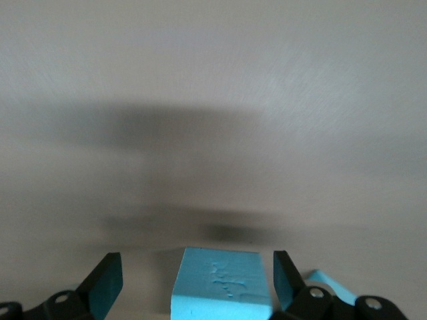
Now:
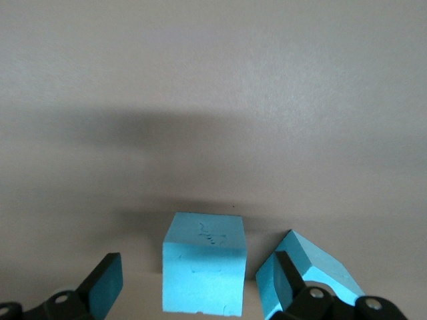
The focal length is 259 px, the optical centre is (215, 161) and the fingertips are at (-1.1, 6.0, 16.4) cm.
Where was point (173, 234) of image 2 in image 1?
[182, 281]
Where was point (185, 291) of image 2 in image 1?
out of view
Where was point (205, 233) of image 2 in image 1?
[220, 279]
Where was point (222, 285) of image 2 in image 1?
out of view
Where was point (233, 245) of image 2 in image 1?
[254, 299]
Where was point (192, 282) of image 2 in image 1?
out of view
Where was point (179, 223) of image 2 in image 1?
[189, 264]
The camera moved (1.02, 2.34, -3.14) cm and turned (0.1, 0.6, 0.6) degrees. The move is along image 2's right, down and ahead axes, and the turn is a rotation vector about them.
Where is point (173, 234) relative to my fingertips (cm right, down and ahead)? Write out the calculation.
Same point in image 1: (182, 281)
Lens distortion: small
With the camera's turn undone = (182, 281) rotated by (-0.1, -0.6, -0.6) degrees = (180, 282)
Disparity in y = 282 - 234 = 48 px
Pixels from centre = 282 - 161 = 121 px
Depth = (focal length · move down - pixels from centre · move ahead) / disparity = (259 · 2.34 - 121 · (-3.14)) / 48 = (606.06 - (-379.94)) / 48 = 986 / 48 = 20.5 cm
Right of the camera = (x - centre x) · depth / focal length = (173 - 215) · 20.5 / 259 = -3.3 cm
Down from the camera = (y - centre y) · depth / focal length = (234 - 161) · 20.5 / 259 = 5.8 cm
From the fingertips = (right, down, depth) - fingertips = (-3.3, 5.8, 20.5) - (-1.1, 6.0, 16.4) = (-2.2, -0.2, 4.1) cm
Would closing now pinch that exact spot? no
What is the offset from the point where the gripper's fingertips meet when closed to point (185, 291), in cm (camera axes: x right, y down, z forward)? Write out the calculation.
Same point in image 1: out of view, so can't triangulate
Depth by eye ≈ 19.4 cm
Right of the camera = (x - centre x) · depth / focal length = (185 - 215) · 19.4 / 259 = -2.2 cm
Down from the camera = (y - centre y) · depth / focal length = (291 - 161) · 19.4 / 259 = 9.7 cm
From the fingertips = (right, down, depth) - fingertips = (-2.2, 9.7, 19.4) - (-1.1, 6.0, 16.4) = (-1.1, 3.7, 3.0) cm
Would closing now pinch that exact spot? no
